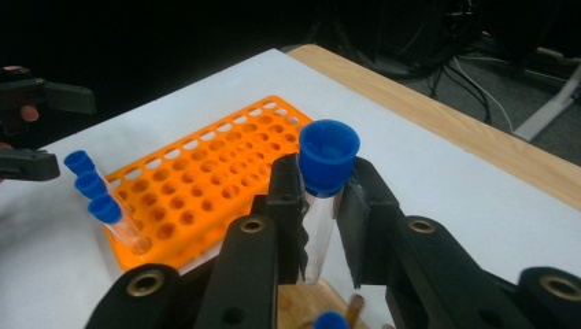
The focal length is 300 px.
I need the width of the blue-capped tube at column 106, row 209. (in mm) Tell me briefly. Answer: The blue-capped tube at column 106, row 209 measures 16 mm across.
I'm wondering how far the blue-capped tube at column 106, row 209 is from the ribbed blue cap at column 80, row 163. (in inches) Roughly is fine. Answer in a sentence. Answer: The ribbed blue cap at column 80, row 163 and the blue-capped tube at column 106, row 209 are 2 in apart.
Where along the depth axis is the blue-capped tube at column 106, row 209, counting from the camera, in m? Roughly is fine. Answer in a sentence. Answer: The blue-capped tube at column 106, row 209 appears at a camera distance of 0.20 m.
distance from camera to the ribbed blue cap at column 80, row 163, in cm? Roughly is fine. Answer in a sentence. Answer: Seen from the camera, the ribbed blue cap at column 80, row 163 lies at a depth of 22 cm.
